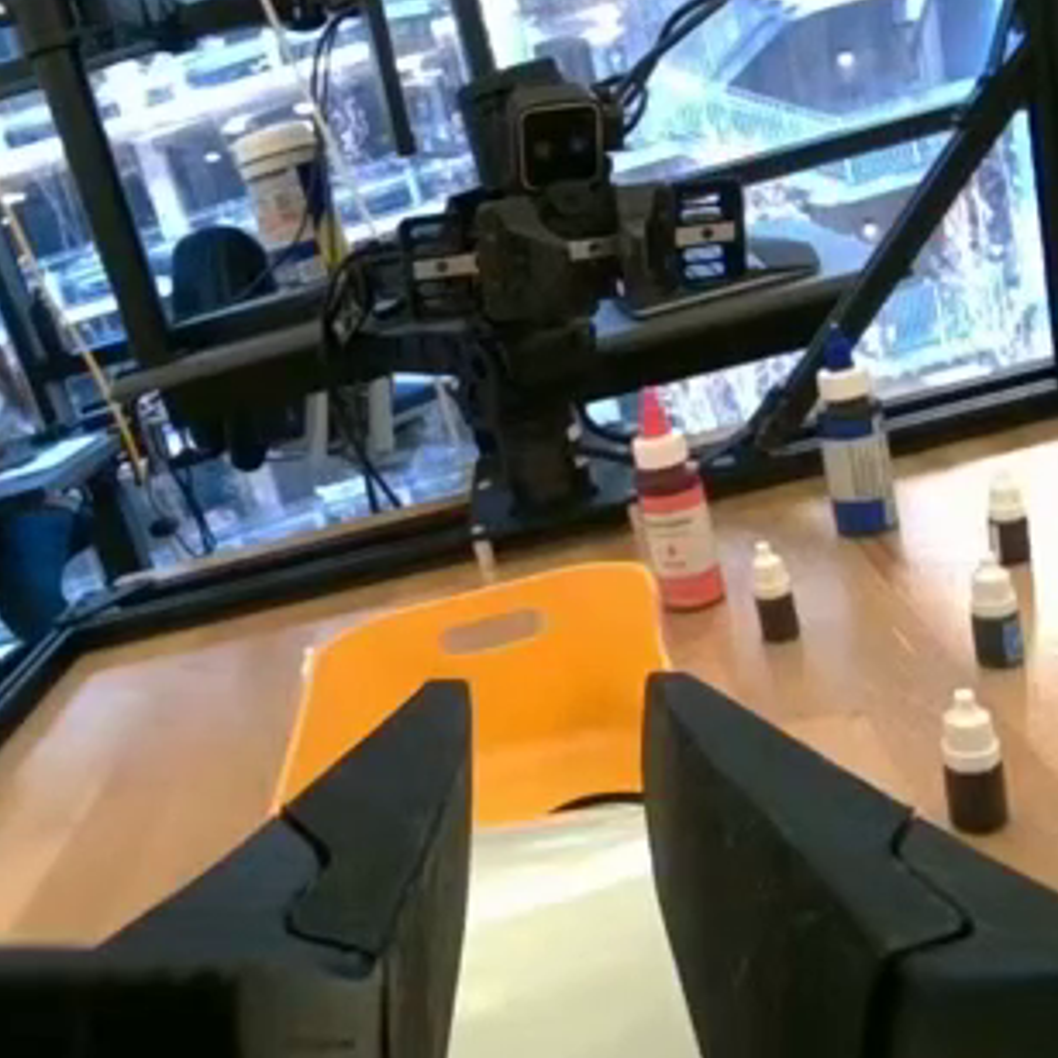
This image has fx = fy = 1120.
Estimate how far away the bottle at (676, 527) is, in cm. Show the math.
True span ≈ 13.0 cm
Endpoints: (648, 390), (692, 606)
Span in pixels = √((692 - 648)² + (606 - 390)²) = 220 px
Depth = focal length · true span / span in pixels = 1120 · 13.0 / 220 = 66.2 cm
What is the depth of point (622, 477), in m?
0.812
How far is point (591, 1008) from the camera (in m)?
0.373
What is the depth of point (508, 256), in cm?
65.9
